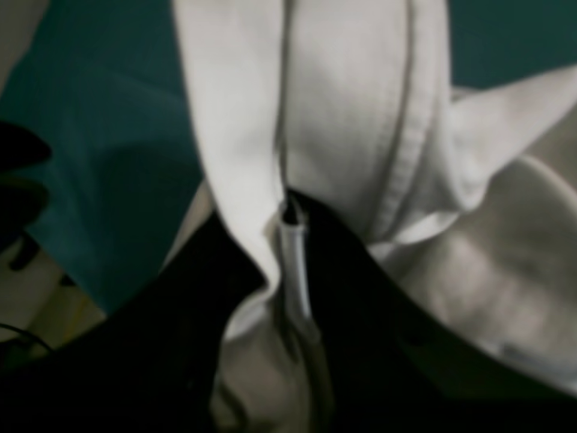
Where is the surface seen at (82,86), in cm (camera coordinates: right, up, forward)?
(-19.6, 12.4, 30.3)

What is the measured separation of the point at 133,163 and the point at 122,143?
0.025 metres

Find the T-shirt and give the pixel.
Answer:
[345,114]

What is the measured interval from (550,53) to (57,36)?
43.3 cm

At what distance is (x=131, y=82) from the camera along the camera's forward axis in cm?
27.7

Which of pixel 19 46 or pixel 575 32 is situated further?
pixel 19 46

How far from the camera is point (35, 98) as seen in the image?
33.5 cm

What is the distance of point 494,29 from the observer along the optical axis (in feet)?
0.566

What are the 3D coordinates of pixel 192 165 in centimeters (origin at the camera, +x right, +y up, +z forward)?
(-6.9, 3.6, 23.1)

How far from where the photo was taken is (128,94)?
0.274 m

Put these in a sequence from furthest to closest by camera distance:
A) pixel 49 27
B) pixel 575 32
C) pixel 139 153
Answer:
1. pixel 49 27
2. pixel 139 153
3. pixel 575 32

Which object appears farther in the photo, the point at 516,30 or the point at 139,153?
the point at 139,153

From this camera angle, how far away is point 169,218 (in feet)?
0.749

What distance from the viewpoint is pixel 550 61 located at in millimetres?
159

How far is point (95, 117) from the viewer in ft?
0.936

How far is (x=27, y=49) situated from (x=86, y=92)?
0.528 ft

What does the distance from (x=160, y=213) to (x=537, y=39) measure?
0.238 m

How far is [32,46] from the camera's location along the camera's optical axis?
1.198 ft
